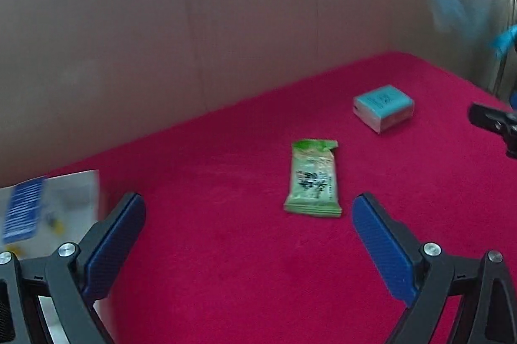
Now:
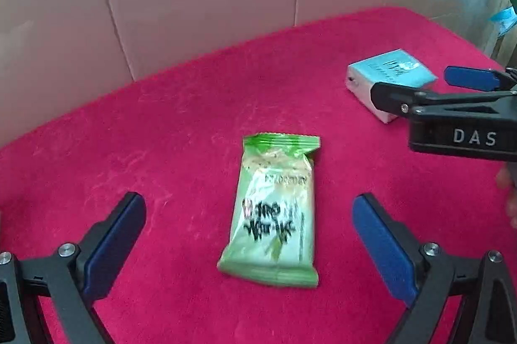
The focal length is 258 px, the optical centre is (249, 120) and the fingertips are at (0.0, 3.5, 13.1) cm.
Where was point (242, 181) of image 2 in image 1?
[294, 164]
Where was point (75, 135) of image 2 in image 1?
[172, 143]
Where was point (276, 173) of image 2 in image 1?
[313, 160]
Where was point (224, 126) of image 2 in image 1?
[279, 138]
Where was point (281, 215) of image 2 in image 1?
[318, 178]
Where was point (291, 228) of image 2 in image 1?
[324, 183]
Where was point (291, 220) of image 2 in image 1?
[324, 180]
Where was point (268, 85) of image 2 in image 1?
[303, 113]
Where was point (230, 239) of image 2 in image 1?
[290, 192]
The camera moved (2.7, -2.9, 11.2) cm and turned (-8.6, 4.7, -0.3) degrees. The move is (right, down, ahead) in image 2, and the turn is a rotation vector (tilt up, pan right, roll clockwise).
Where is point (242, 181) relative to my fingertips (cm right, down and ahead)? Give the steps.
In image 1: (294, 164)
Lens distortion: small
With the camera's turn undone = (294, 164) rotated by (8.6, -4.7, 0.3) degrees = (272, 125)
Parallax in y = 125 - 181 = -56 px
Pixels from centre = 125 - 120 = 5 px
Depth = (focal length * move down - pixels from centre * move ahead) / parallax = (258 * (-2.9) - 5 * 11.2) / (-56) = (-748.2 - 56) / (-56) = -804.2 / (-56) = 14.4 cm
Right of the camera = (x - centre x) * depth / focal length = (242 - 249) * 14.4 / 258 = -0.4 cm
Down from the camera = (y - centre y) * depth / focal length = (181 - 120) * 14.4 / 258 = 3.4 cm
From the fingertips = (right, down, depth) - fingertips = (-0.4, 3.4, 14.4) - (0.0, 3.5, 13.1) = (-0.4, -0.1, 1.3) cm
Would the fingertips close on that exact spot? maybe
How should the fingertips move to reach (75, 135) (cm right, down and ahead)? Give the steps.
In image 1: (172, 143)
Lens distortion: too large to triangulate
Depth by eye ≈ 17.5 cm
Right of the camera ≈ -14.2 cm
Down from the camera ≈ 1.2 cm
From the fingertips = (right, down, depth) - fingertips = (-14.2, 1.2, 17.5) - (0.0, 3.5, 13.1) = (-14.2, -2.3, 4.4) cm
Would the fingertips close on that exact spot? no
